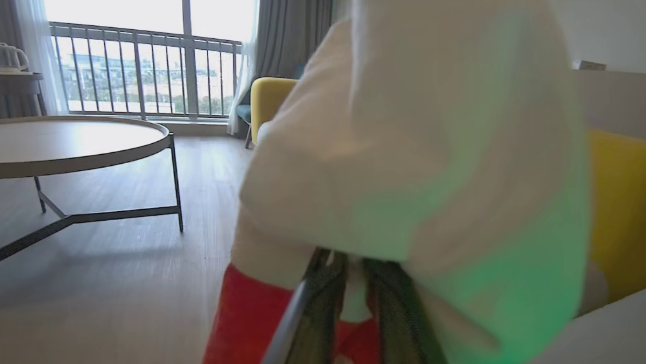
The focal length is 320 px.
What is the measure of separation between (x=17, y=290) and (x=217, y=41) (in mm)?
2665

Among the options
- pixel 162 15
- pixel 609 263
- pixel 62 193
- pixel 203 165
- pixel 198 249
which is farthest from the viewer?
pixel 162 15

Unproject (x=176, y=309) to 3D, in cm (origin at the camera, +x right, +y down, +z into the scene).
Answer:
(-42.6, 37.3, 98.7)

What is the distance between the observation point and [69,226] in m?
1.31

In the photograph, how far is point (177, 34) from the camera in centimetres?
294.1

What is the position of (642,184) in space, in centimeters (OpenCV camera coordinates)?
(82.9, 0.8, 73.9)

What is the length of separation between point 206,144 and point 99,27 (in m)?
1.40

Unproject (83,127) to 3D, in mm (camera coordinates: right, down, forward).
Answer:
(-757, -172, 1066)

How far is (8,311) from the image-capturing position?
0.91 metres

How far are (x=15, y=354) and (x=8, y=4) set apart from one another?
252.0cm

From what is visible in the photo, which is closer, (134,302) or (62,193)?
(134,302)

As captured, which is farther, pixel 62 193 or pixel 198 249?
pixel 62 193

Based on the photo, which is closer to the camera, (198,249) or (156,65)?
(198,249)

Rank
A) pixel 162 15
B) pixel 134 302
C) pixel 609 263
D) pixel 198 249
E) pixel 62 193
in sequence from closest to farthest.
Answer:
pixel 609 263 < pixel 134 302 < pixel 198 249 < pixel 62 193 < pixel 162 15

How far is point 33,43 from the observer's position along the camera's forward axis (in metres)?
2.41

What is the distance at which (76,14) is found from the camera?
2632mm

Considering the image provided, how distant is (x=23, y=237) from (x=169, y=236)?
46.5 cm

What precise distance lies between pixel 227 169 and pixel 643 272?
6.531 feet

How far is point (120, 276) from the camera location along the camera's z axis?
1091mm

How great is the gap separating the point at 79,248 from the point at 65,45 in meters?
2.34

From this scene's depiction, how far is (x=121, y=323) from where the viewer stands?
0.93m

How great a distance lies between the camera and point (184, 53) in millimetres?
3012

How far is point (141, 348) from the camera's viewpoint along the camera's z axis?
85.8 cm
